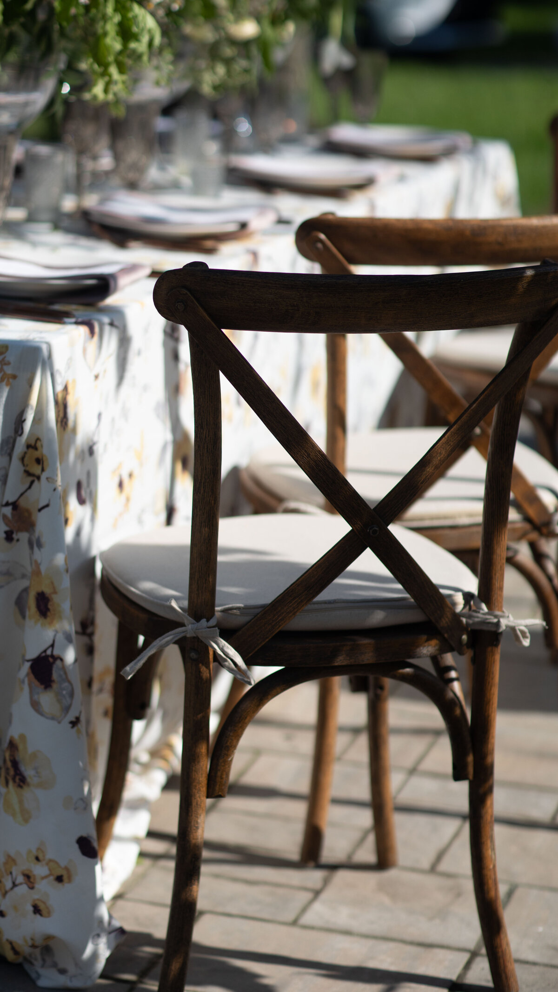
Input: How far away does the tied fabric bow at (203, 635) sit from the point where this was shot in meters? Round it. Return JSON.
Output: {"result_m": 1.8}
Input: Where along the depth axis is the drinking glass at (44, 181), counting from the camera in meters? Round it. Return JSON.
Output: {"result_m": 2.3}
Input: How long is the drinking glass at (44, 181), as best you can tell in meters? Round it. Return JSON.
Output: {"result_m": 0.1}
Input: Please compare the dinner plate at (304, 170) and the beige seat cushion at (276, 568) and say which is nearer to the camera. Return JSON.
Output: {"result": "beige seat cushion"}
